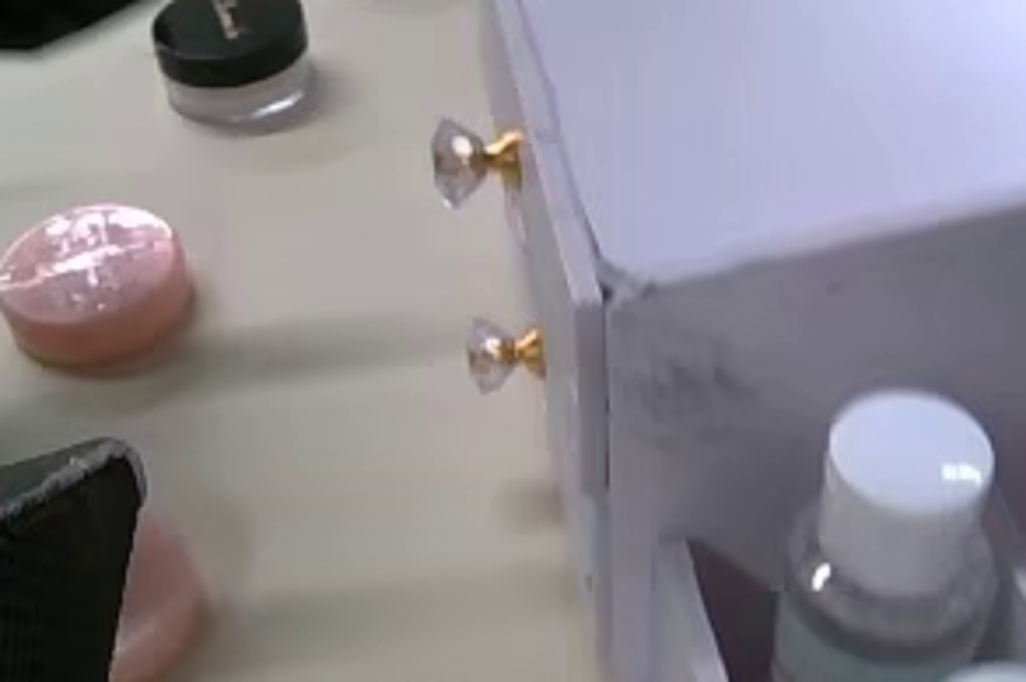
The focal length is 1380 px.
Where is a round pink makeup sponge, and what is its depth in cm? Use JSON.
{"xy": [89, 288], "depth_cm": 39.3}
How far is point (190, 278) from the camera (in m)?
0.408
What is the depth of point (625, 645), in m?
0.280
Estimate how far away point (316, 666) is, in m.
0.314
